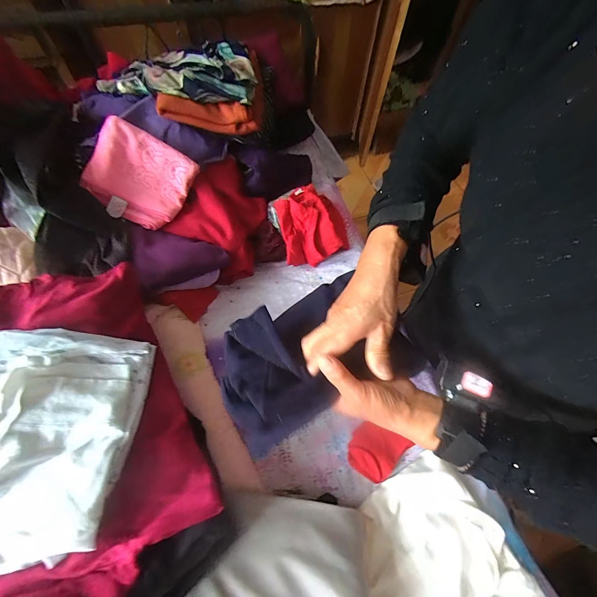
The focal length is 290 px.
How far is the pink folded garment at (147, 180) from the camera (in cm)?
61.6
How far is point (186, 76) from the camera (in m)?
0.672
